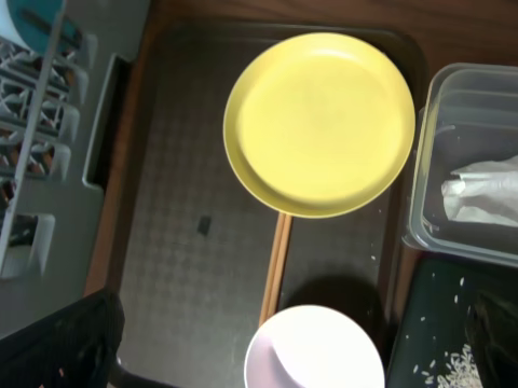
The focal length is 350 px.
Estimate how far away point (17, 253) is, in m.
0.32
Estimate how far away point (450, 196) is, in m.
0.32
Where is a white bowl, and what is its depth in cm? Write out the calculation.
Pixel: (311, 349)
Edges: (249, 346), (373, 346)
Size in pixels = 373 − 249 = 124 px
Actual size ≈ 10.8 cm
Depth = focal length × actual size ÷ size in pixels = 350 × 10.8 ÷ 124 = 30.5 cm
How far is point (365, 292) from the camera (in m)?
0.34
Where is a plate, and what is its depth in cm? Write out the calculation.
Pixel: (321, 120)
Edges: (223, 125), (413, 125)
Size in pixels = 413 − 223 = 190 px
Actual size ≈ 18.7 cm
Depth = focal length × actual size ÷ size in pixels = 350 × 18.7 ÷ 190 = 34.4 cm
